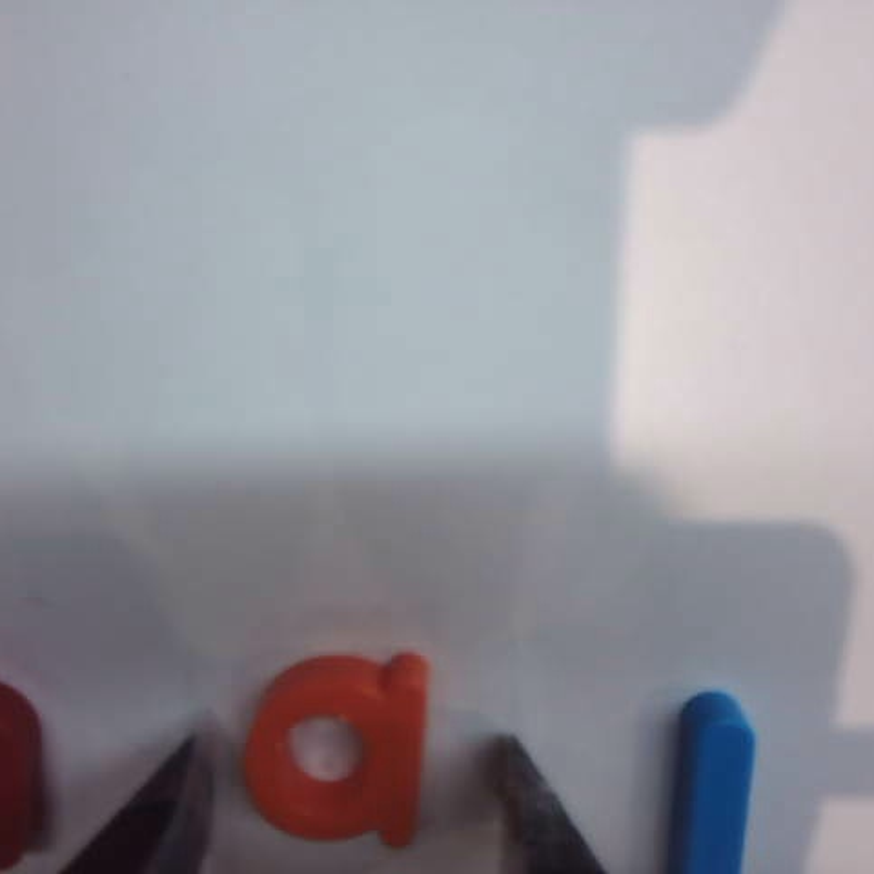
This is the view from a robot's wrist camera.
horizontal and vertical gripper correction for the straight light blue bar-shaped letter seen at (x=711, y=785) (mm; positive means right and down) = (41, 4)
